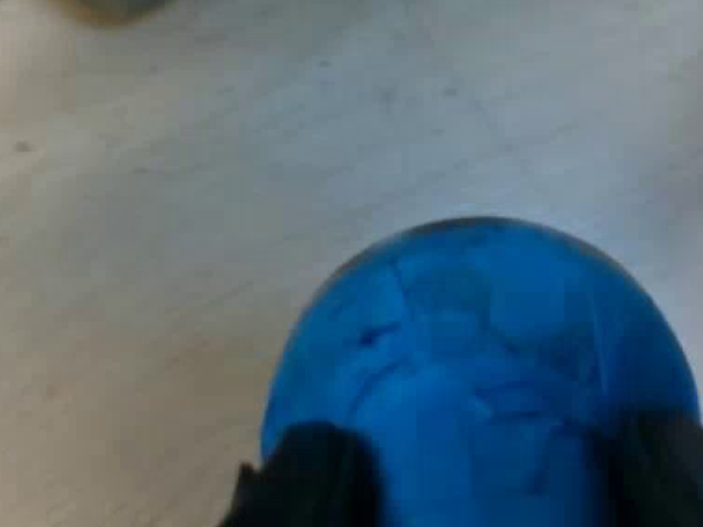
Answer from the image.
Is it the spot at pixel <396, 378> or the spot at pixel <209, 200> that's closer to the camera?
the spot at pixel <396, 378>
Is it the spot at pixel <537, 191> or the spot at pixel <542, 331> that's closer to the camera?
the spot at pixel <542, 331>
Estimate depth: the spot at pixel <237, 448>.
approximately 27.7 cm
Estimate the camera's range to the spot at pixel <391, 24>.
approximately 29.0 cm
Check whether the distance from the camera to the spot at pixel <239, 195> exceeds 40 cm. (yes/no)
no
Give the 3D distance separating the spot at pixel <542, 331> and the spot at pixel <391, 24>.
approximately 19.5 cm
